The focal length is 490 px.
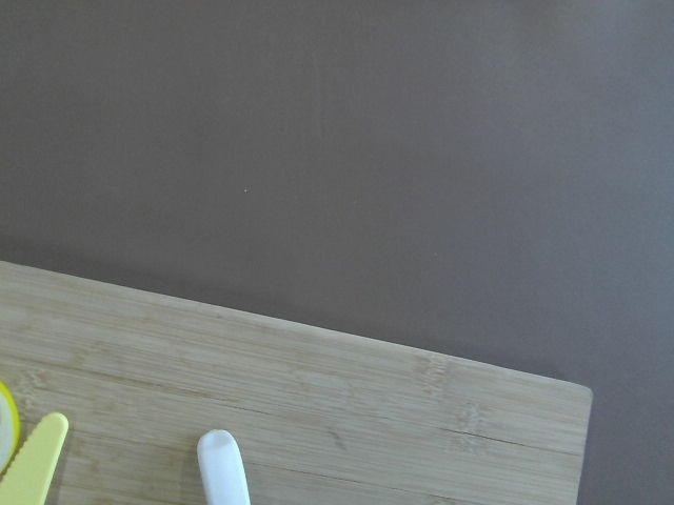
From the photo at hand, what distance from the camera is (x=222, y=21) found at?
25.2 cm

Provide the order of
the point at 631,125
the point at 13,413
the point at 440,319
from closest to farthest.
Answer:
the point at 13,413, the point at 440,319, the point at 631,125

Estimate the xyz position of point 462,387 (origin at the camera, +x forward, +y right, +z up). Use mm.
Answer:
(239, 61, -65)

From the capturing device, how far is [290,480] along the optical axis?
221 millimetres

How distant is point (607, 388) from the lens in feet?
0.865

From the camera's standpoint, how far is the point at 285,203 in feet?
0.813

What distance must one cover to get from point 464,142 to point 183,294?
0.167m

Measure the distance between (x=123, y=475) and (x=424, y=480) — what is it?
0.443 feet

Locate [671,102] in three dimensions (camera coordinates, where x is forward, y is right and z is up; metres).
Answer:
(0.288, 0.197, 0.091)

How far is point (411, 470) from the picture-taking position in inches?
9.05

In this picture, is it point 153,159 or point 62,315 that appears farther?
point 153,159

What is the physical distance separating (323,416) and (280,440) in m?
0.022

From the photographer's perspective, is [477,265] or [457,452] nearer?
[457,452]

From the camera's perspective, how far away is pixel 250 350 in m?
0.224

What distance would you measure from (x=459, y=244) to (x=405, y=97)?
0.084 meters

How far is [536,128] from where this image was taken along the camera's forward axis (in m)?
0.273

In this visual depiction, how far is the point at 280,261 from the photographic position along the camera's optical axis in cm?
24.4

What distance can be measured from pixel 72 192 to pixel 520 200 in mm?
229

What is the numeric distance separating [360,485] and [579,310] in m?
0.148

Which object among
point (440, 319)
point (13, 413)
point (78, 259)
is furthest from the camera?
point (440, 319)

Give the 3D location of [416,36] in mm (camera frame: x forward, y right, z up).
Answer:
(268, 43, 120)

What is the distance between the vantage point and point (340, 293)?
247 mm

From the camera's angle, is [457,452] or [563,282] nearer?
[457,452]
